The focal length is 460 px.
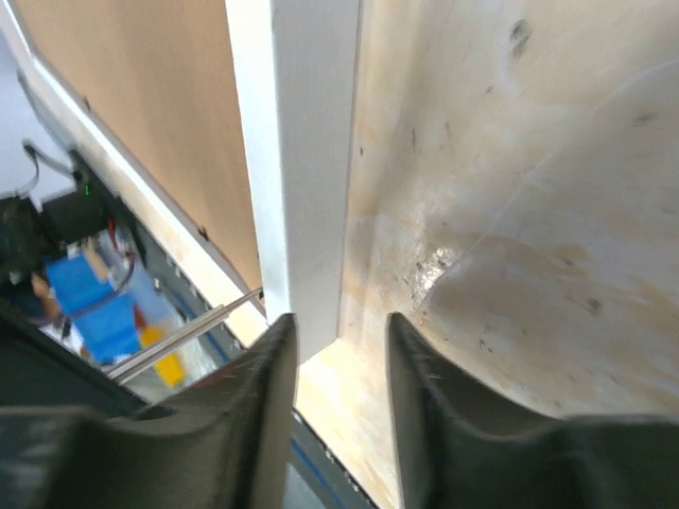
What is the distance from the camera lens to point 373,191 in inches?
5.41

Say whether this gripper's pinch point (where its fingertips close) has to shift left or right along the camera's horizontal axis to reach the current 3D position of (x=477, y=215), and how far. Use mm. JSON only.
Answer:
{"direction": "right", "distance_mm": 32}

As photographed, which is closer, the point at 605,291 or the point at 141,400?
the point at 605,291

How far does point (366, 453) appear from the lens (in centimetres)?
26.7

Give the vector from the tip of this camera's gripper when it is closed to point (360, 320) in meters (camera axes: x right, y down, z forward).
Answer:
(0.007, 0.006, 0.039)

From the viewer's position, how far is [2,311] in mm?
146

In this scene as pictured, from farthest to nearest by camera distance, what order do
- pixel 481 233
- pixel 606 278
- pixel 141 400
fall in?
pixel 141 400 → pixel 481 233 → pixel 606 278

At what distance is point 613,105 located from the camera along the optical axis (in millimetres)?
74

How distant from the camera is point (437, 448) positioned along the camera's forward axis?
6.9 cm

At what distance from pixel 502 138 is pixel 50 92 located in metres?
0.632

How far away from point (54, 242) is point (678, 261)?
23.87 inches

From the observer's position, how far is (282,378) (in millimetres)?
115

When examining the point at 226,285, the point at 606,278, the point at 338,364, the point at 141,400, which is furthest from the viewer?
the point at 226,285

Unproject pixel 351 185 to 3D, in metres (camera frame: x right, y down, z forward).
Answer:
(0.004, -0.022, 0.145)

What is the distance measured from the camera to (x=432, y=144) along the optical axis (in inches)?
4.32

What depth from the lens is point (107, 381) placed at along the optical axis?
0.143m

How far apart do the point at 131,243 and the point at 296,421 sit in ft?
1.112

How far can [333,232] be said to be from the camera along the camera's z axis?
0.519ft

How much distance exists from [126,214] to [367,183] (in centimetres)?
46.2

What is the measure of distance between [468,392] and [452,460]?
24 millimetres

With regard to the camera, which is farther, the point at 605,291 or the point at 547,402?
the point at 547,402

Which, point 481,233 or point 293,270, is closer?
point 481,233

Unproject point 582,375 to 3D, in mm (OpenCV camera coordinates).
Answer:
(58, 29, 107)

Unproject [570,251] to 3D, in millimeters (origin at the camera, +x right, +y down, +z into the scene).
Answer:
(48, -1, 94)

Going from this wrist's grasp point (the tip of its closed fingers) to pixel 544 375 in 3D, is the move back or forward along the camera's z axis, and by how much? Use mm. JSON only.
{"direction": "back", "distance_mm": 31}

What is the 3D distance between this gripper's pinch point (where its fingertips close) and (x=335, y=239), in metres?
0.030

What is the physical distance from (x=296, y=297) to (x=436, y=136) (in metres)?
0.085
